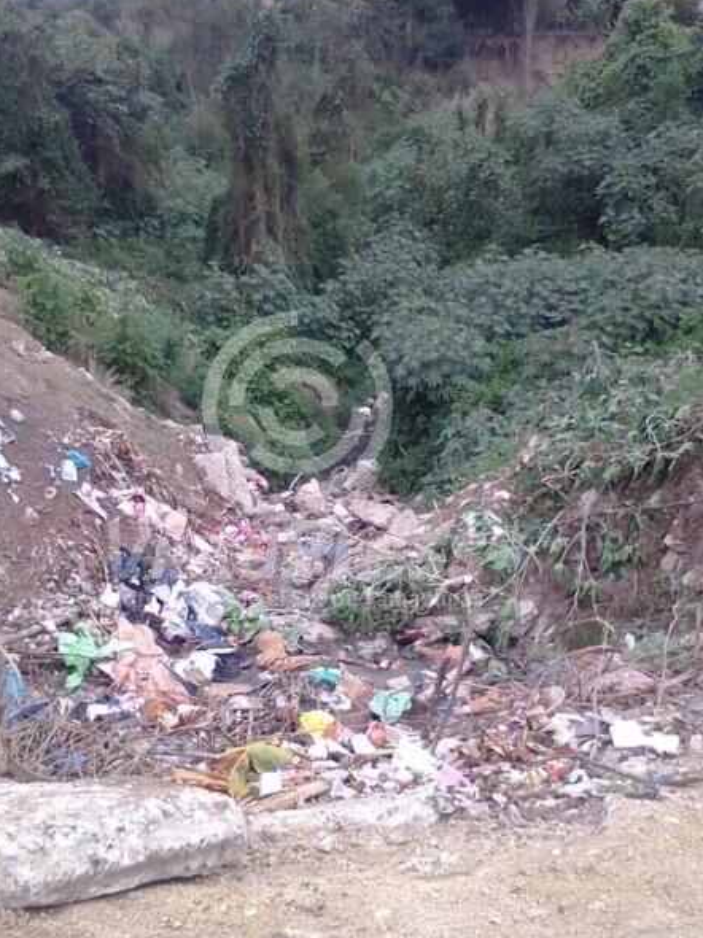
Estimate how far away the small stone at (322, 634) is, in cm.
516.4
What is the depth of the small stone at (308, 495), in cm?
746.5
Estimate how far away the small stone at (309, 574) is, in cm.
604.3
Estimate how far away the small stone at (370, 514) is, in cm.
735.9
